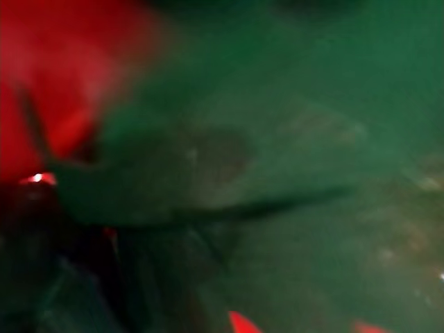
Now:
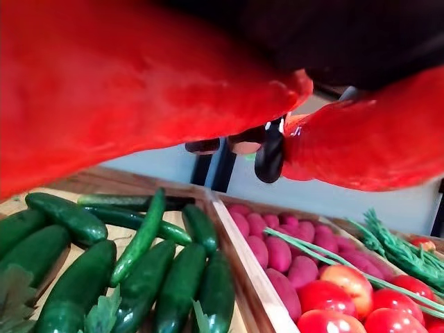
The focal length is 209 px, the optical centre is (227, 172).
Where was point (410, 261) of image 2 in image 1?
out of view
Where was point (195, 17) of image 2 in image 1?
moved
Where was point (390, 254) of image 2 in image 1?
out of view
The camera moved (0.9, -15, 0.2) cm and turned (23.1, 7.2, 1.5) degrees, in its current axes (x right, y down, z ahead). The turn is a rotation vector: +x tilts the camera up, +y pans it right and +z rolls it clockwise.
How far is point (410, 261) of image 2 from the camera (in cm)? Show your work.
Match in image 1: out of view, so can't triangulate
Estimated depth ≈ 36.6 cm
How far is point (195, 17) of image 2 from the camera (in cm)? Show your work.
Match in image 1: it moved, so can't triangulate
Estimated depth ≈ 5.9 cm
